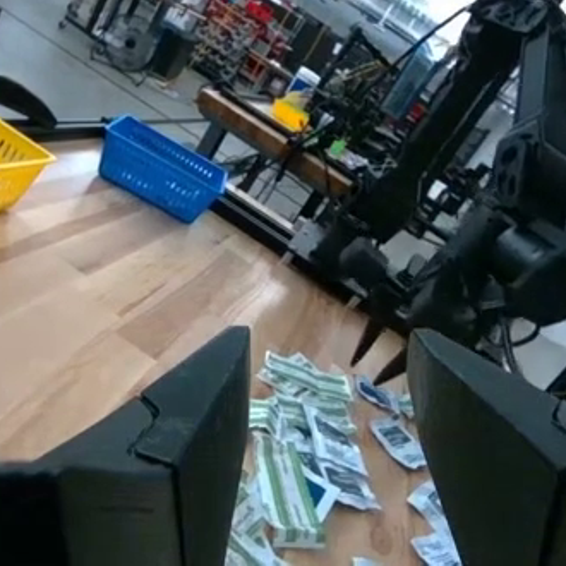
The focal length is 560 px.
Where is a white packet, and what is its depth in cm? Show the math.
Position in the image: (400, 443)
Edge pixels: (377, 419), (421, 467)
Size in the image = sqrt((421 - 377)^2 + (467 - 419)^2) = 65 px
True size ≈ 5.5 cm
Depth = focal length * true size / size in the image = 560 * 5.5 / 65 = 47.4 cm
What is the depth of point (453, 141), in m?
0.691
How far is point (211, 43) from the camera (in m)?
4.199
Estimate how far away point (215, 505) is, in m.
0.078
